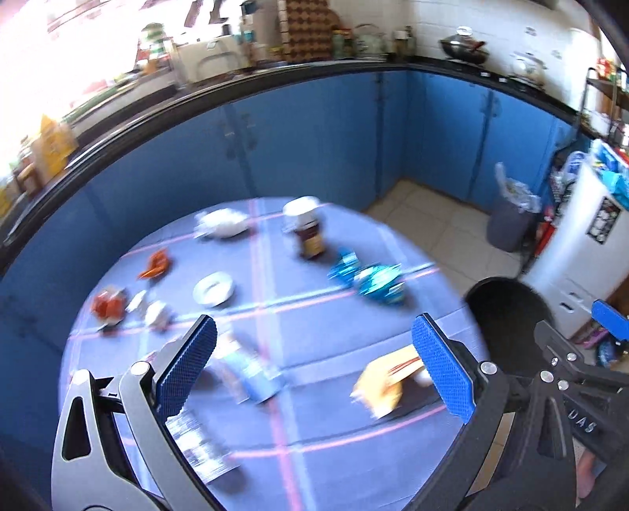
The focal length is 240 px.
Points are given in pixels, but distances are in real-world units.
- the spot at (164, 288)–the spot at (280, 377) distance: 0.205 metres
- the spot at (451, 423)–the spot at (371, 369) distance: 0.097 metres
- the spot at (420, 60)–the spot at (442, 356) distance: 1.948 metres
- the spot at (164, 288) camera range: 0.288 metres
- the spot at (371, 369) camera range: 0.192 metres
- front-most of the spot at (463, 215), the spot at (280, 377): the spot at (280, 377)
